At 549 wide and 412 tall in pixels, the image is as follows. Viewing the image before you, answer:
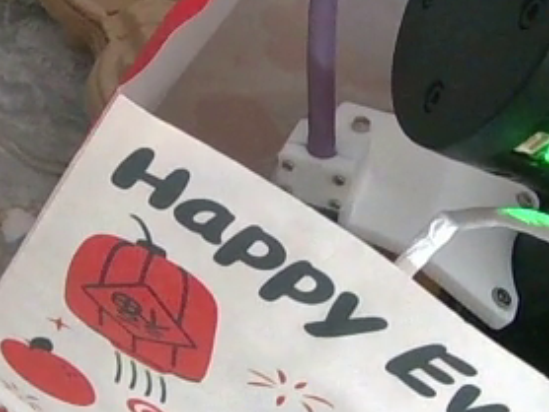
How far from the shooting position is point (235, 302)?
19.3cm

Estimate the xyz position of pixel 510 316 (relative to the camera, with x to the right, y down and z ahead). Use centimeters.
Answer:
(6.3, 2.9, 21.3)

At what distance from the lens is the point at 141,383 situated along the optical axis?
249 mm

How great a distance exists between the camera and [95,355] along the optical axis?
0.250 m

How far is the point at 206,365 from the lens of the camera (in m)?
0.221

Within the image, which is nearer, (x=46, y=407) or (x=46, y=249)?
(x=46, y=249)

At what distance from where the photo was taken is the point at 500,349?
16.5 cm

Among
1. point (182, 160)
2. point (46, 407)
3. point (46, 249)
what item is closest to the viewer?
point (182, 160)

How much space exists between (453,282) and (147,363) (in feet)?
0.308

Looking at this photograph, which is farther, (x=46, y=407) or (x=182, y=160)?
(x=46, y=407)

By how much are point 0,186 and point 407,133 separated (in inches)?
11.97

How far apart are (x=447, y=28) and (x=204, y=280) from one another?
0.086 meters

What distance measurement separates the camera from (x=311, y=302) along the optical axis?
0.181 meters

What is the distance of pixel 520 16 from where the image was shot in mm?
127

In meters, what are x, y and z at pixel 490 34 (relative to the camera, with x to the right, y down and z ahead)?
(0.038, -0.030, 0.133)

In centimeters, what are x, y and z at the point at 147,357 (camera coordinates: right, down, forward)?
(-3.8, 4.5, 23.4)

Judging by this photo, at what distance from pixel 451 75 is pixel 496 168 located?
19 mm

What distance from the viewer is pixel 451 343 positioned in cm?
16.9

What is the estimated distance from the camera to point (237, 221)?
0.173m

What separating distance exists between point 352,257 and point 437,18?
52mm

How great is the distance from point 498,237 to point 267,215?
85 mm

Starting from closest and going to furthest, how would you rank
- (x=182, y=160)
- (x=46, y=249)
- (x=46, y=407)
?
(x=182, y=160)
(x=46, y=249)
(x=46, y=407)

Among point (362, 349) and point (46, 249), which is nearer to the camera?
point (362, 349)
